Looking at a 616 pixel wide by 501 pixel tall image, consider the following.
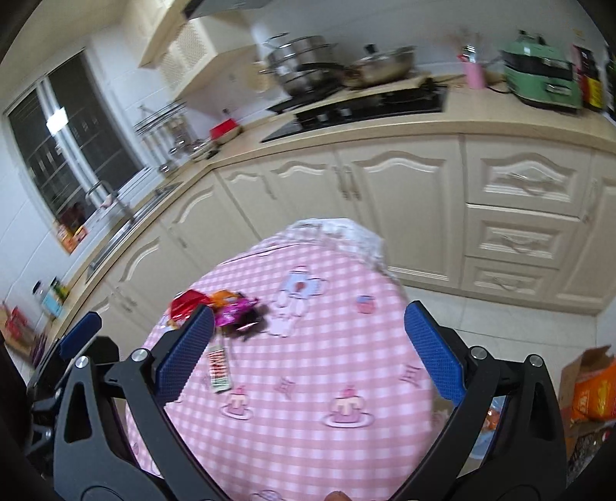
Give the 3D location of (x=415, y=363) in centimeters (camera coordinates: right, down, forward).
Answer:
(12.0, 12.8, 22.6)

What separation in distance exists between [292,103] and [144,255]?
3.295 feet

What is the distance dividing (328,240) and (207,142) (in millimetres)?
1529

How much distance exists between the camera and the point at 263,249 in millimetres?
501

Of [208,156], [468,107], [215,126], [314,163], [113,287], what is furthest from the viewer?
[215,126]

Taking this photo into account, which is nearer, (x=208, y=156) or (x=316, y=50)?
(x=316, y=50)

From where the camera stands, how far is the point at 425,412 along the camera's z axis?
18.1 centimetres

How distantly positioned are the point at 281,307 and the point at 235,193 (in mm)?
1083

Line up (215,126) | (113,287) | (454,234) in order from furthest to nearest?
(215,126) > (113,287) > (454,234)

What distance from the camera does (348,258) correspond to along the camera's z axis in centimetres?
39.0

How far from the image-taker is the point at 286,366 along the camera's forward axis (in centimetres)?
29.2

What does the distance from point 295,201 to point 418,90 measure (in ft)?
2.28

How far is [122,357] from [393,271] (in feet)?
4.94

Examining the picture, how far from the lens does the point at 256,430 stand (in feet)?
0.76

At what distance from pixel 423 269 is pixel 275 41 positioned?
114.1 cm

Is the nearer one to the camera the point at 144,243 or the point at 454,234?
the point at 454,234

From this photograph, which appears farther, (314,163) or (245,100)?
(245,100)

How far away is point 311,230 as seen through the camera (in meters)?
0.54

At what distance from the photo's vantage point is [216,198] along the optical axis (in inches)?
50.32

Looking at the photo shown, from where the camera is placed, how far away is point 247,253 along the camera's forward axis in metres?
0.52

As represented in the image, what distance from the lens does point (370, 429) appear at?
7.55 inches

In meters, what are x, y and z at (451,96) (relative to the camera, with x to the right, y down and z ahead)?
(0.479, -0.501, 0.559)

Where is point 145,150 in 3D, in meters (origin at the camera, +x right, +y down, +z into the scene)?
(-1.219, -0.727, 1.354)
